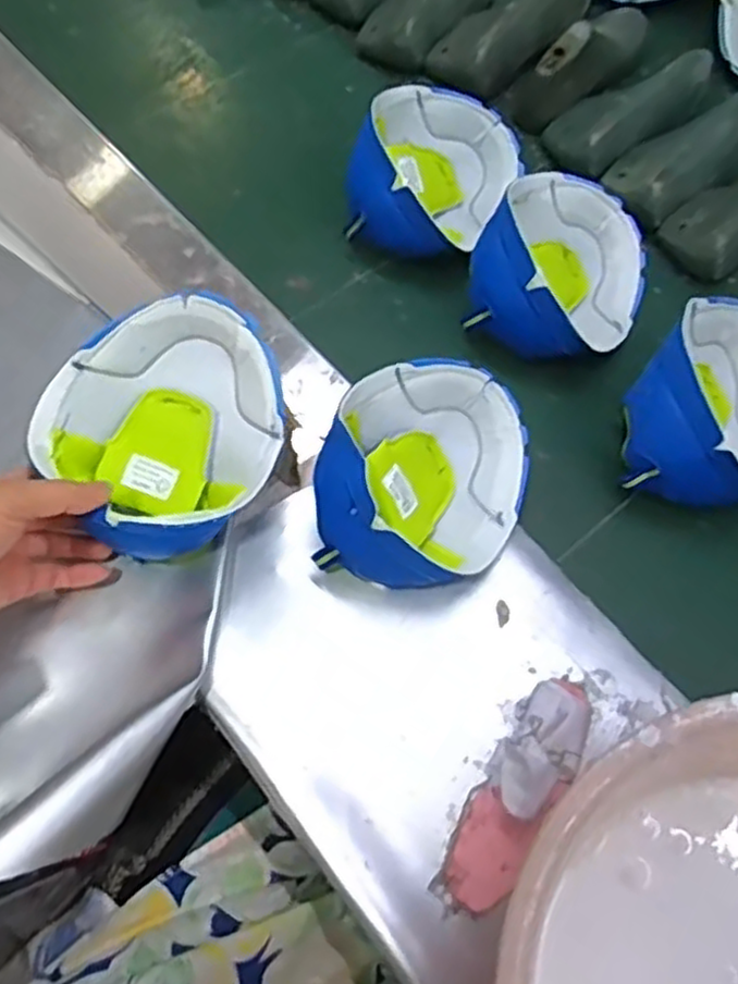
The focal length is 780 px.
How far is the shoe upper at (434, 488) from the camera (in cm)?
54.7
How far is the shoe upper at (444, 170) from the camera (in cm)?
70.9
